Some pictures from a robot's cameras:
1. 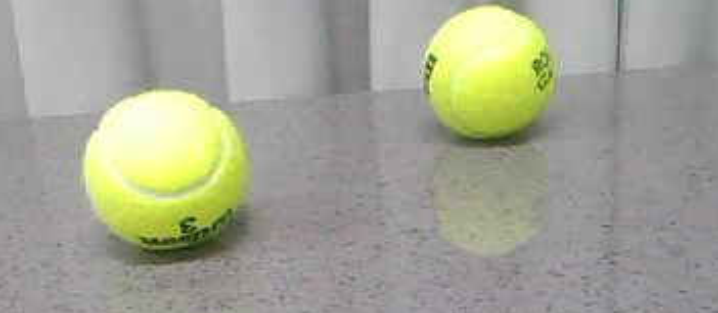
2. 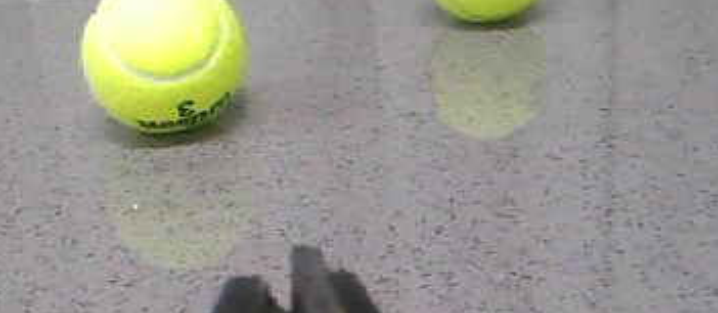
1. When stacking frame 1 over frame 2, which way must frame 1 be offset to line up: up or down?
Up
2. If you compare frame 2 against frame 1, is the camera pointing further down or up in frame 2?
Down
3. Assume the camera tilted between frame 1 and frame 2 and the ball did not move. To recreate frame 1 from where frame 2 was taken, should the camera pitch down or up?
Up
